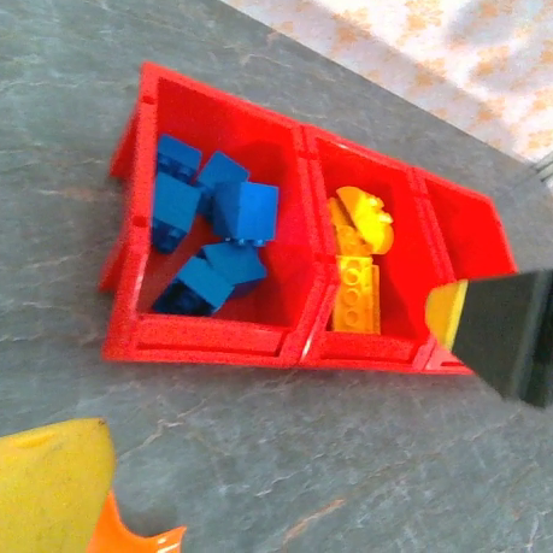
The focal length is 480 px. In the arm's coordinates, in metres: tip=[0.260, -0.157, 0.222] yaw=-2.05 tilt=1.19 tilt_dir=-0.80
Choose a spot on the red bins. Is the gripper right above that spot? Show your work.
Red bins: at (196, 336)
Where the gripper would land: (81, 539)
Gap right in the picture ≈ 0.025 m
Gap up in the picture ≈ 0.102 m
Picture right, in the arm's axes = (cos(yaw), sin(yaw)) = (cos(-2.05), sin(-2.05)) = (-0.461, -0.887)
Picture up, in the arm's axes = (-sin(yaw), cos(yaw)) = (0.887, -0.461)
Move = gap right * picture right + gap up * picture up = 0.025 * (-0.461, -0.887) + 0.102 * (0.887, -0.461) = (0.079, -0.069) m
Goal = tip + move = (0.260, -0.157) + (0.079, -0.069) = (0.339, -0.226) m
Length of the move = sqrt(0.079^2 + (-0.069)^2) = 0.105 m
Lined up (within 0.02 m)? 0.105 >= 0.02, so no
